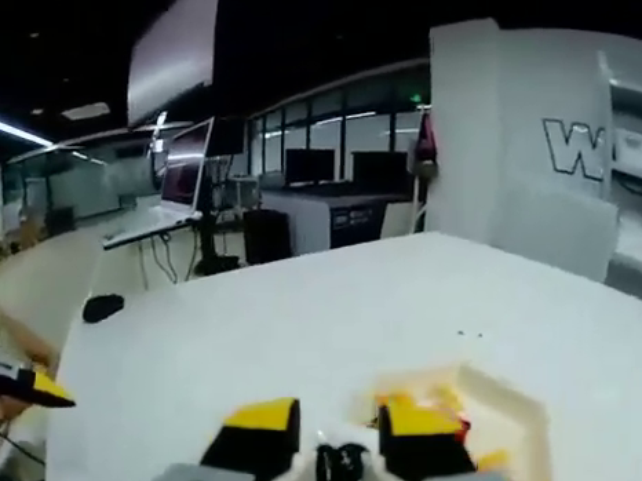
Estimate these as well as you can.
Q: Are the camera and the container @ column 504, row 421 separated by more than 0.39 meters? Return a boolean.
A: False
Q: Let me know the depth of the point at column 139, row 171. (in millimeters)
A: Approx. 4707 millimeters.
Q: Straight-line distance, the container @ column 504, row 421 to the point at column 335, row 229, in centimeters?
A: Approx. 204.7 centimeters.
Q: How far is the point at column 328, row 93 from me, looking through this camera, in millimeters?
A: Approx. 4051 millimeters.
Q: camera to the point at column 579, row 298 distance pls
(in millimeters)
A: Approx. 485 millimeters.
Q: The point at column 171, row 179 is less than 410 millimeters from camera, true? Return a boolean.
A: False
